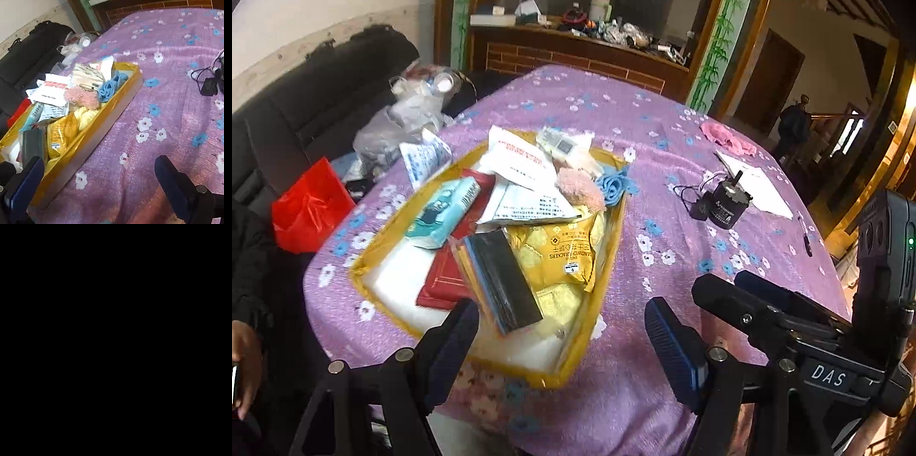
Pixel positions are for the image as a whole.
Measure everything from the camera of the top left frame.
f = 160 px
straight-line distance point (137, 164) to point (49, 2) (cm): 188.6
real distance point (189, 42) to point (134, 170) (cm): 35.6
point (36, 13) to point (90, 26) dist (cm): 63.7
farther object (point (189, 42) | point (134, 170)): point (189, 42)
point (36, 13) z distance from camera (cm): 125.9
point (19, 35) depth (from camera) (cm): 117.6
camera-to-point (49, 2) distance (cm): 134.1
